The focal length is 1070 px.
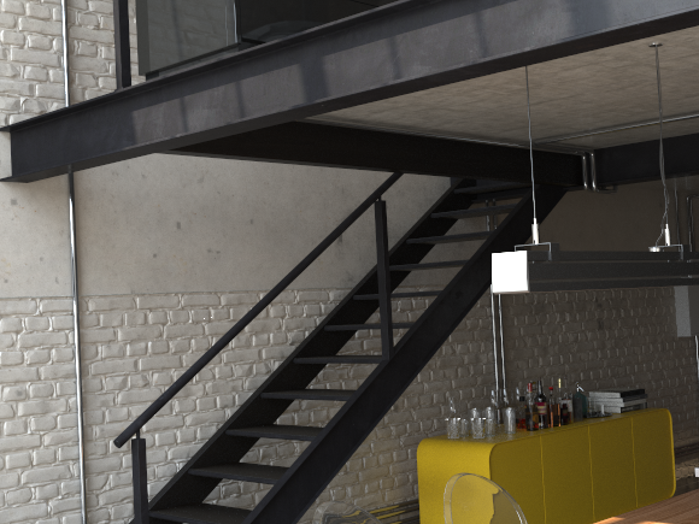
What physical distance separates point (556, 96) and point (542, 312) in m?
3.42

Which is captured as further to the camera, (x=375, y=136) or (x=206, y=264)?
(x=206, y=264)

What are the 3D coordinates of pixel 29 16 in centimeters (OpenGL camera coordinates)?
(-151, 116, -498)

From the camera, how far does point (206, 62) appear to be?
3753 mm

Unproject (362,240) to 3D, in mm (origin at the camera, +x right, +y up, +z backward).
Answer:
(76, 132, -6510)

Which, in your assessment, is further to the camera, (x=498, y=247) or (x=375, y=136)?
(x=498, y=247)

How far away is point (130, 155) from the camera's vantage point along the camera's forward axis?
167 inches

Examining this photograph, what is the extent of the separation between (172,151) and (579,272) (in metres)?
1.81

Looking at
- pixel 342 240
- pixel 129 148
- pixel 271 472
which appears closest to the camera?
pixel 129 148

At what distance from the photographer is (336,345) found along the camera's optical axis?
5981 millimetres

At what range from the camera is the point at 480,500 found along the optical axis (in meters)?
4.09

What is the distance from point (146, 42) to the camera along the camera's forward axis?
164 inches

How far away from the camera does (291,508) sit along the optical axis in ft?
15.5

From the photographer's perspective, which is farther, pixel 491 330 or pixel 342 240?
pixel 491 330

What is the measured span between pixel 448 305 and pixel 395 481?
1508 mm

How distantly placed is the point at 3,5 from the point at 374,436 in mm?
3261

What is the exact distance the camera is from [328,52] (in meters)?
3.42

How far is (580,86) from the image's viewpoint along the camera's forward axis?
4.45 m

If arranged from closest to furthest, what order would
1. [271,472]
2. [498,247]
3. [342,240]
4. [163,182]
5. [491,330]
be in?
[271,472] < [163,182] < [498,247] < [342,240] < [491,330]

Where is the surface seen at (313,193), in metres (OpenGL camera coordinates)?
(-0.21, 0.40, -6.24)

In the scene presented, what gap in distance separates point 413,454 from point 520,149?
2.06m

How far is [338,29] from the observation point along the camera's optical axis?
3.37 m

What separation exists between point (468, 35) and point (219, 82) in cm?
111
